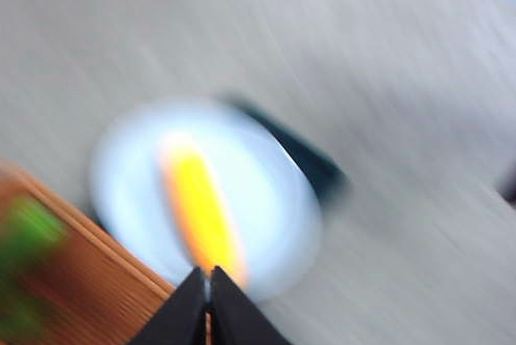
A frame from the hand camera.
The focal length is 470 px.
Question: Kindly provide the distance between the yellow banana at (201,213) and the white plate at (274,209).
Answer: 7.9 cm or so.

